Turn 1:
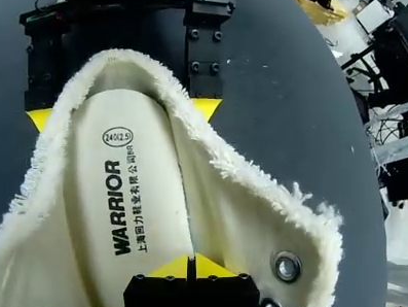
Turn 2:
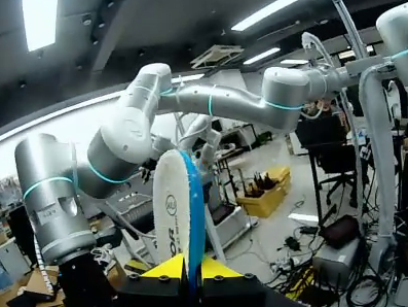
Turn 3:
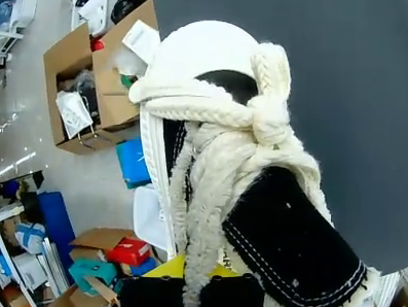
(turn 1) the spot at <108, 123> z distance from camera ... 4 in.
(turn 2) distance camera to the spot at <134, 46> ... 163 in.
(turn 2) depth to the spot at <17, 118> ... 120 in.
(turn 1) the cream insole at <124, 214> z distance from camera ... 4 in.
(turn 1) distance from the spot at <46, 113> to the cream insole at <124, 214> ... 3 in.
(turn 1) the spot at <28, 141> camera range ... 5 in.
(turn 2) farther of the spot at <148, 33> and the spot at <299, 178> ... The spot at <148, 33>.
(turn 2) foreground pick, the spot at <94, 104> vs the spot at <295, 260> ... The spot at <295, 260>.
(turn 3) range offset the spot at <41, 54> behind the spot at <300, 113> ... 47 in.
